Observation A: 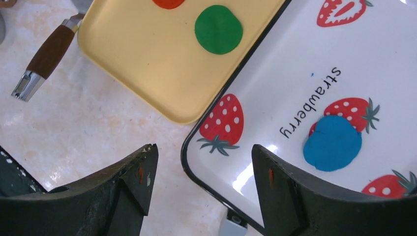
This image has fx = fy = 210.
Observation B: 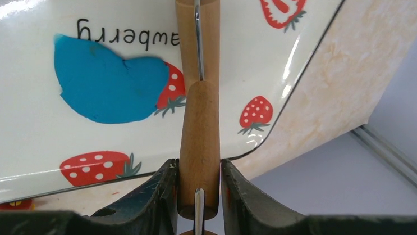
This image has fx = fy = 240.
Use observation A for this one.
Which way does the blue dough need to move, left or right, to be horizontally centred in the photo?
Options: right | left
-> left
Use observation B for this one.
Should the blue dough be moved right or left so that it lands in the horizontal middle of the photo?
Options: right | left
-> right
